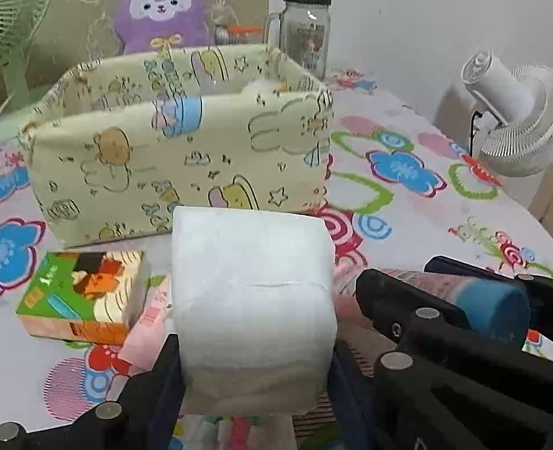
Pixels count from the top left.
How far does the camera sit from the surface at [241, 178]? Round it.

23 cm.

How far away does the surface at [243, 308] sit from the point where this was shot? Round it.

11 cm.

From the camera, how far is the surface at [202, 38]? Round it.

47 cm.

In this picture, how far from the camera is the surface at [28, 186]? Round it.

29 cm.

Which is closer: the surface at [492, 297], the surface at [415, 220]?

The surface at [492, 297].

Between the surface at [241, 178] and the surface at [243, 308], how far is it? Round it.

13 cm.

